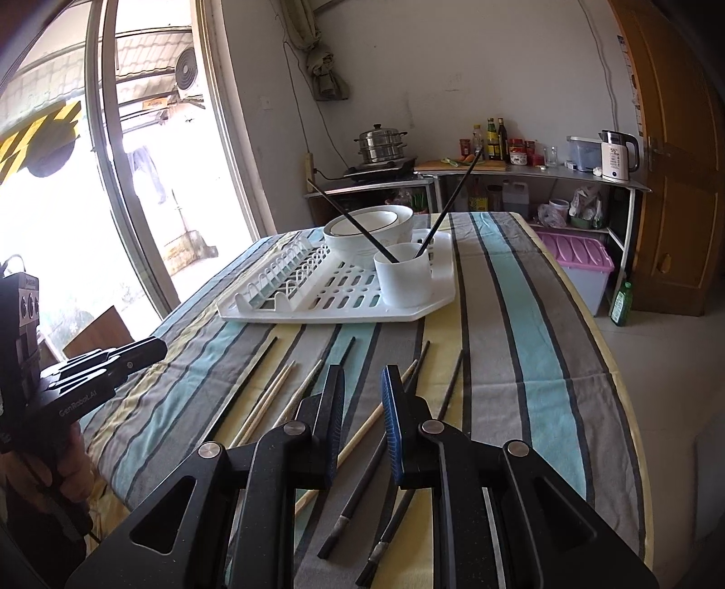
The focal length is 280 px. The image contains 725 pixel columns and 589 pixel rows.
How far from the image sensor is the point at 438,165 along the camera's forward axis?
3.888 ft

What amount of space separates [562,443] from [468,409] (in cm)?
9.2

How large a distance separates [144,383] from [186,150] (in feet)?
10.03

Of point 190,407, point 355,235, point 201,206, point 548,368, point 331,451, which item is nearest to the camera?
point 331,451

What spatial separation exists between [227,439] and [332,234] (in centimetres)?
33.3

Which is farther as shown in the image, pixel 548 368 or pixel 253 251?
pixel 253 251

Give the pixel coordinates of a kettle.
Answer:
[619, 156]

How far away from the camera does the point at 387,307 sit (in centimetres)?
34.9

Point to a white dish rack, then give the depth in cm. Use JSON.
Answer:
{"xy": [317, 304], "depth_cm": 40.1}

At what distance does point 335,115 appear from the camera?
5.153 ft

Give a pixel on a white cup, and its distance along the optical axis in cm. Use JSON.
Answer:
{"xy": [403, 274], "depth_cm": 31.8}

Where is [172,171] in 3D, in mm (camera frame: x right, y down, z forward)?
(-2030, -1436, 2250)

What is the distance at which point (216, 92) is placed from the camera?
95.3cm

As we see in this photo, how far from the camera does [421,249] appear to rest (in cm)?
33.0

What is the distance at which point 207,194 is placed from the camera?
2584mm

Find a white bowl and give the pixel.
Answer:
[369, 229]

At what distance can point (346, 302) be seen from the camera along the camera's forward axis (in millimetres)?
390

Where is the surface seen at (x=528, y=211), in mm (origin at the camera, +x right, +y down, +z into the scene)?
(934, -517, 1292)

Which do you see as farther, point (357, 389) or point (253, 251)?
point (253, 251)

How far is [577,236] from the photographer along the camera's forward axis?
1.20 m

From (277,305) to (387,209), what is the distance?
0.859ft
